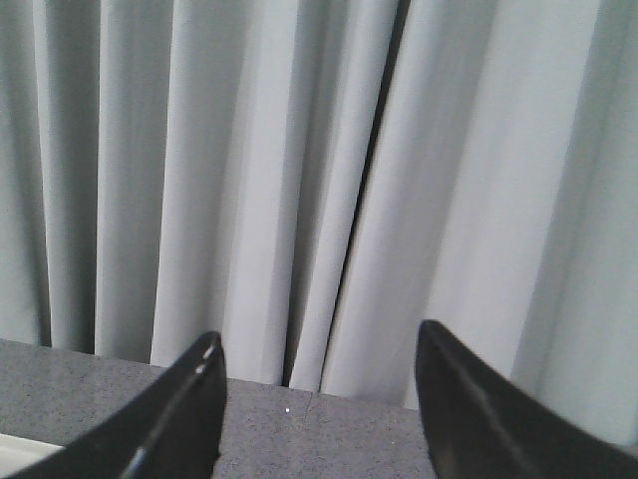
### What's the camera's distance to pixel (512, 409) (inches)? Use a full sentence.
The distance from the camera to pixel (512, 409) is 3.0 inches.

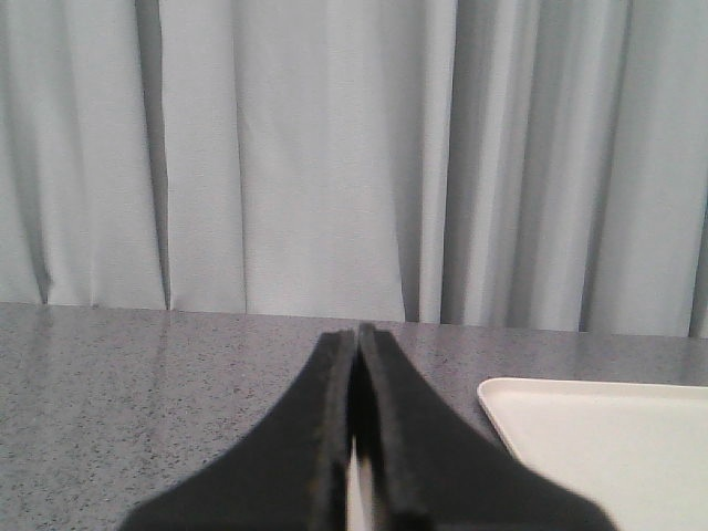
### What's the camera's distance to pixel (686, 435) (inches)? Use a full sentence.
The distance from the camera to pixel (686, 435) is 15.9 inches.

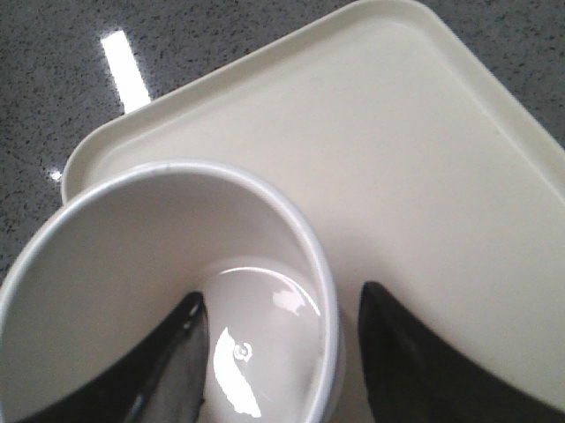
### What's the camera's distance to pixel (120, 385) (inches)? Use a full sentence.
The distance from the camera to pixel (120, 385) is 2.8 inches.

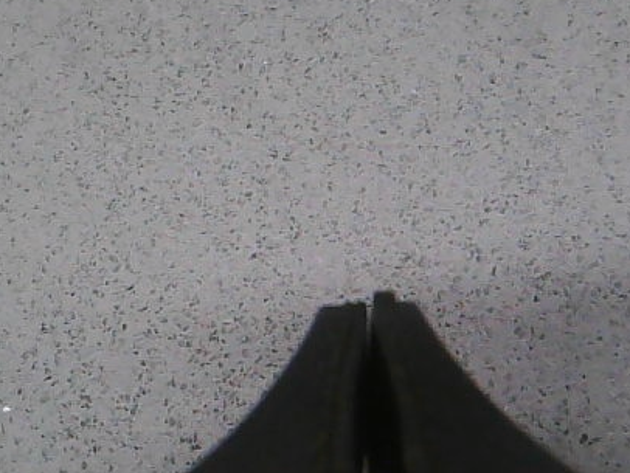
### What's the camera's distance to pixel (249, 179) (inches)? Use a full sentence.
The distance from the camera to pixel (249, 179) is 13.9 inches.

